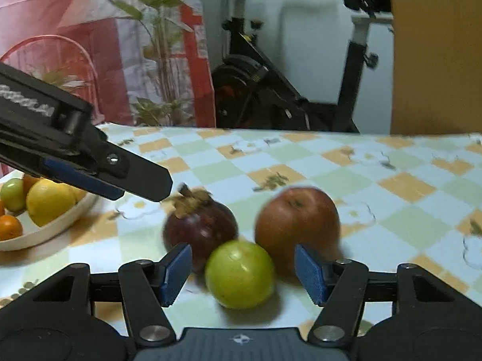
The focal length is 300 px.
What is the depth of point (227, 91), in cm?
132.4
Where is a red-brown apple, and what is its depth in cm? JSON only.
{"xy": [297, 223], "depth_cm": 18.9}
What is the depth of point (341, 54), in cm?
115.0
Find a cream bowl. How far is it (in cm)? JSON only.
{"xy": [45, 235], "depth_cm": 25.3}
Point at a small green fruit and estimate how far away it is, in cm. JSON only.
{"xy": [240, 275], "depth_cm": 16.9}
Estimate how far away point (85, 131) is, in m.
0.09
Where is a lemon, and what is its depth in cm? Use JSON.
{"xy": [49, 201], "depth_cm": 25.7}
